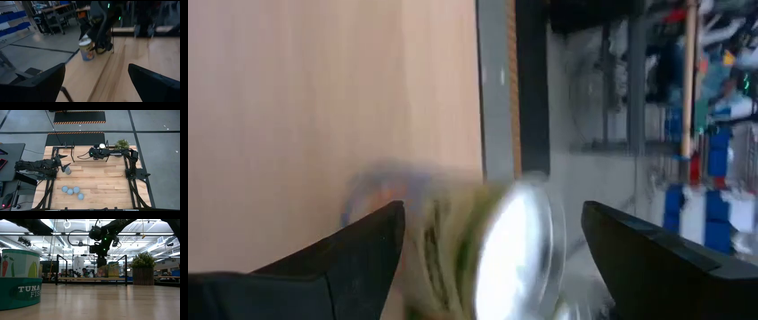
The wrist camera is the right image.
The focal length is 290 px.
(1) Find the depth of the can at pixel (482, 240). In millimeters, please.
Solution: Roughly 106 millimeters.
(2) Which is at less depth: the spot at pixel (268, 94) or the spot at pixel (744, 67)?
Solution: The spot at pixel (268, 94).
(3) Distance from camera to the spot at pixel (639, 211): does it exceed 1900 millimeters?
Solution: Yes.
(4) I need the actual distance from the can at pixel (482, 240) to the spot at pixel (595, 105), not the on-screen one. In millimeters, please.
Solution: Roughly 2890 millimeters.
